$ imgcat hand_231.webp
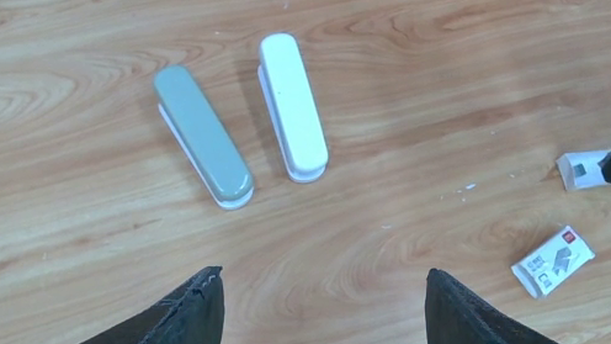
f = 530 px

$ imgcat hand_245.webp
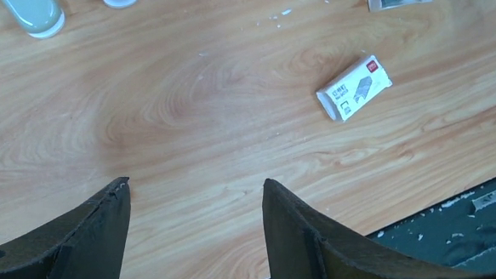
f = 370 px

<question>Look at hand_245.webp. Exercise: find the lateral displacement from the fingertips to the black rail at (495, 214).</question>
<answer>right: 11.7 inches</answer>
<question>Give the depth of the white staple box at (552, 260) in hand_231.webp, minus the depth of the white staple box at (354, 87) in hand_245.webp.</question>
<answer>3.9 inches</answer>
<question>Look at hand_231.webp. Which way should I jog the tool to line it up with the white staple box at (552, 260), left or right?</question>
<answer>right</answer>
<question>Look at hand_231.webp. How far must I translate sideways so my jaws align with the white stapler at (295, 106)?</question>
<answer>left: 0.9 inches</answer>
